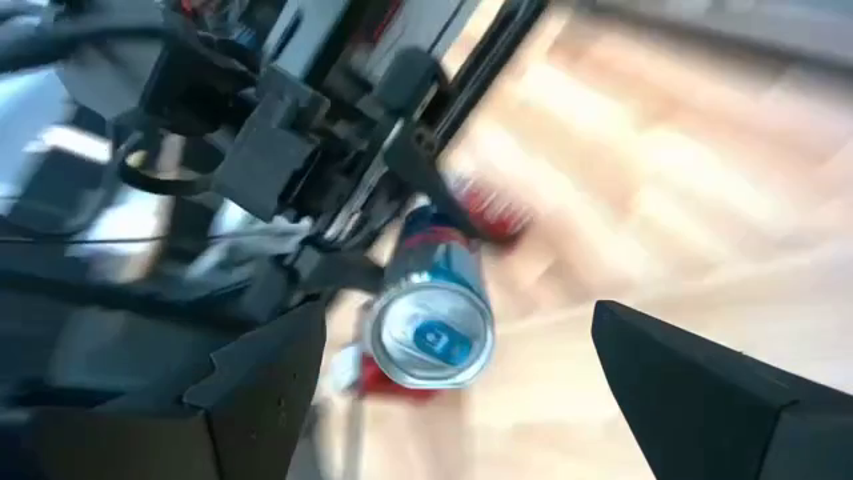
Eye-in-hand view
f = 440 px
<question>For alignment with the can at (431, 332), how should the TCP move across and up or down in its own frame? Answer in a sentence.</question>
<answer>Move the gripper 0.3 inches to the left and 1.6 inches down.</answer>
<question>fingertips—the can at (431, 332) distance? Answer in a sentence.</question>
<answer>The distance from the fingertips to the can at (431, 332) is 2.7 inches.</answer>
